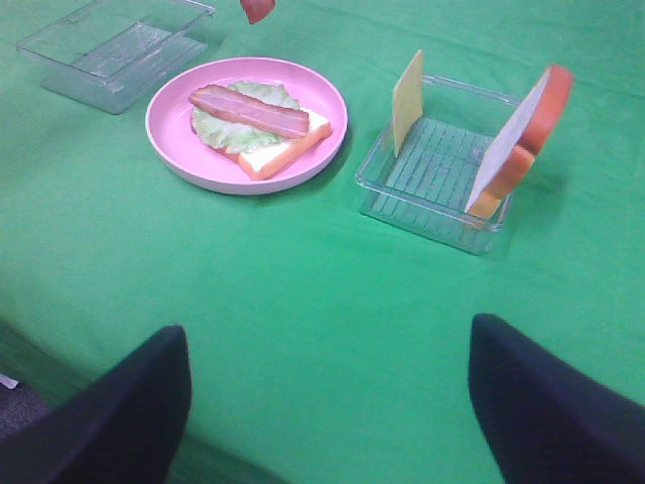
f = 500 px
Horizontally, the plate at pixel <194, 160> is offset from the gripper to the left.
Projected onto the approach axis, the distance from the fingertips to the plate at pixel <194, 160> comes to 39.5 centimeters.
